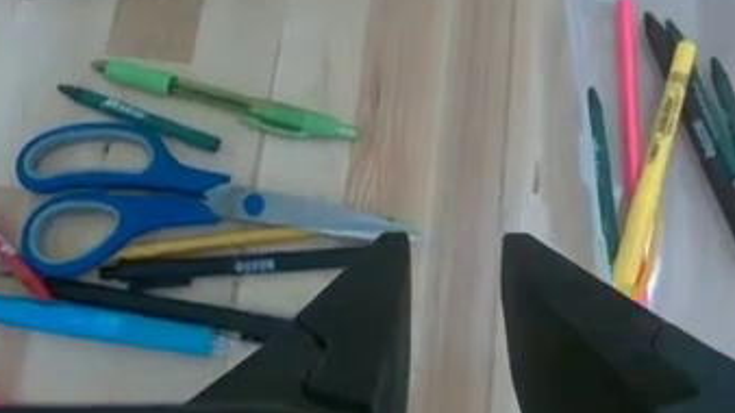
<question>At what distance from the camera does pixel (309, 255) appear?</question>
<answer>Roughly 33.9 centimeters</answer>
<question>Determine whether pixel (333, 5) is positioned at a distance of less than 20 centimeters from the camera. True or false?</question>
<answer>False</answer>
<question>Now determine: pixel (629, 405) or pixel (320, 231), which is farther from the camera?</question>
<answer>Pixel (320, 231)</answer>
